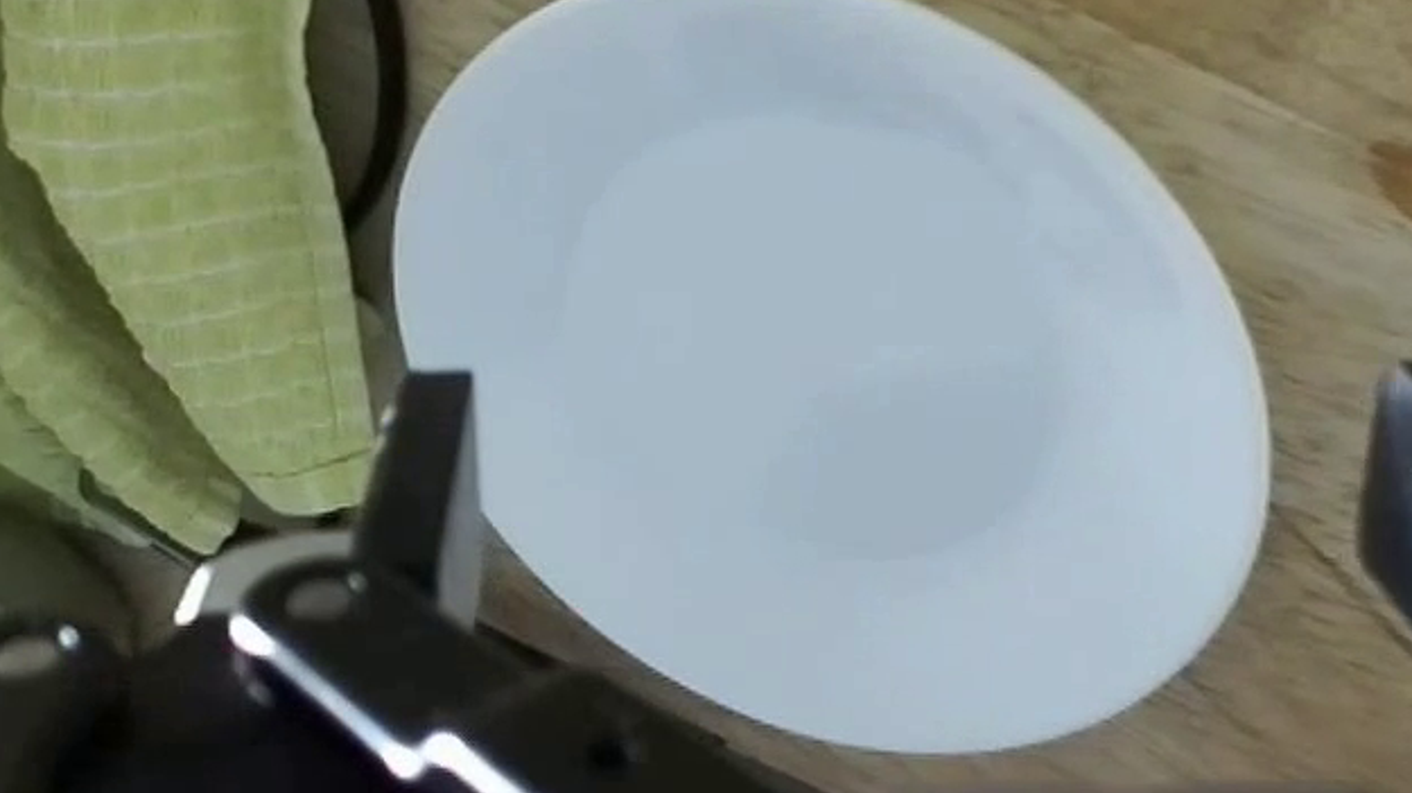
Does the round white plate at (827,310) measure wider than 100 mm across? Yep
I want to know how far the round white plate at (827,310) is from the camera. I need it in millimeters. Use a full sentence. Seen from the camera, the round white plate at (827,310) lies at a depth of 316 mm.
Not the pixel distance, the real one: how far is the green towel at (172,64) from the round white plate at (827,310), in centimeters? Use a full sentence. A string stretched from the green towel at (172,64) to the round white plate at (827,310) would measure 14 cm.
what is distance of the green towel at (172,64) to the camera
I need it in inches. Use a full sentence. In camera coordinates, the green towel at (172,64) has a depth of 13 in.
